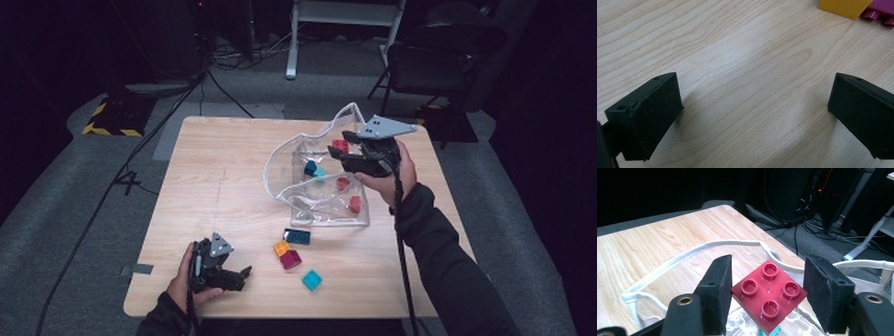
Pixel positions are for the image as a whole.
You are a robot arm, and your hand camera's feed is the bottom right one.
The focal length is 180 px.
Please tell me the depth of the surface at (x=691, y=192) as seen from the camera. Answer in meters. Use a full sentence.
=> From the viewpoint of this photo, the surface at (x=691, y=192) is 1.420 m away.
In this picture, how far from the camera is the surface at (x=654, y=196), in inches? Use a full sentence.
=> Measured from the camera, the surface at (x=654, y=196) is 49.4 in away.
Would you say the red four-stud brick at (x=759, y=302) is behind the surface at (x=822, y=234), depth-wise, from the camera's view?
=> Nope.
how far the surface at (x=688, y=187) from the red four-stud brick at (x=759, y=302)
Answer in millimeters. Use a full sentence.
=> Between the surface at (x=688, y=187) and the red four-stud brick at (x=759, y=302), the distance is 1458 mm.
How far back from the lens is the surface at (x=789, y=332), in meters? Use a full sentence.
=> The surface at (x=789, y=332) is at a depth of 0.327 m.
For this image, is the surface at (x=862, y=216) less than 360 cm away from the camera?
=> Yep.
